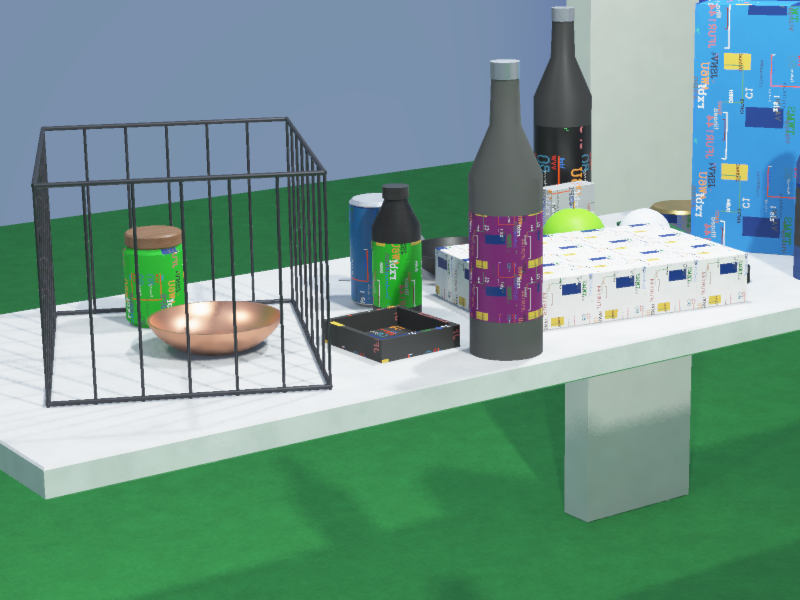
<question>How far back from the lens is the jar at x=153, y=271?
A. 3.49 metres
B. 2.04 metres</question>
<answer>B</answer>
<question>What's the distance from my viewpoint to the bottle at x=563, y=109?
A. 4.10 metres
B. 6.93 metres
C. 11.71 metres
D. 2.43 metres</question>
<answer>D</answer>
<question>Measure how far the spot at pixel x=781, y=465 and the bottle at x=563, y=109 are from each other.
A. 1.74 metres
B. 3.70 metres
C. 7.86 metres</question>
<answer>A</answer>
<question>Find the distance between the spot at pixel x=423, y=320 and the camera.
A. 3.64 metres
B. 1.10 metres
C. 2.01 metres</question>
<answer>C</answer>
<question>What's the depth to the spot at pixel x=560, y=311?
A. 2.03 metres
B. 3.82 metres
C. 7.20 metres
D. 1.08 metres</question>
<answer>A</answer>
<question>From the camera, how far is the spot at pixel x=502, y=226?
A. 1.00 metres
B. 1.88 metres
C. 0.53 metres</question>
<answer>B</answer>
